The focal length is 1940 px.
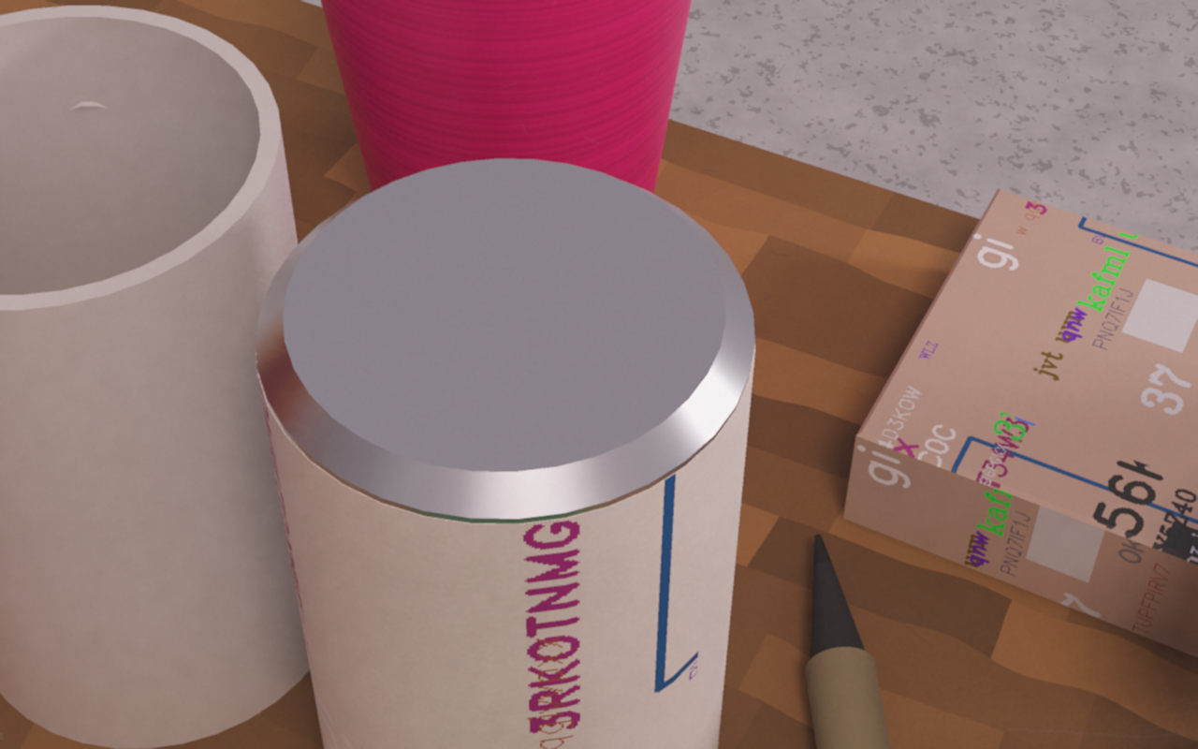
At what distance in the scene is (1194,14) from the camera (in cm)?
179.1

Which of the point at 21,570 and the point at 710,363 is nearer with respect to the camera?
the point at 710,363

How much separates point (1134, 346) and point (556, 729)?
0.168 meters

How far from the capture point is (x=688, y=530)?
0.253 metres

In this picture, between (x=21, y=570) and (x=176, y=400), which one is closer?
(x=176, y=400)

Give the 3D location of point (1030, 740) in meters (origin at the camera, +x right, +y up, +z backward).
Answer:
(0.078, -0.066, -0.352)

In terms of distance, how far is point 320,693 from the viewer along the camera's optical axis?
0.965 feet

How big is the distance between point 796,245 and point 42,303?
0.694 ft

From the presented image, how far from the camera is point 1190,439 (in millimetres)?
366

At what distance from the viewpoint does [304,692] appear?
0.358 m

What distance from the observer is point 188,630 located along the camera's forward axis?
12.92 inches

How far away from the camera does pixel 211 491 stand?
309mm

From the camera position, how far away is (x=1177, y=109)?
1697 mm

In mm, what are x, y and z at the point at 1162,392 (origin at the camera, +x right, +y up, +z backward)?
(109, -4, -375)

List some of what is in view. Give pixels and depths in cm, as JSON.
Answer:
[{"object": "can", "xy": [510, 461], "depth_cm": 23.6}]

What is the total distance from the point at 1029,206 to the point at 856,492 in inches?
3.09

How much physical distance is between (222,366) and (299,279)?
4.2 cm

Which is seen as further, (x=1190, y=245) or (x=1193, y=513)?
(x=1190, y=245)
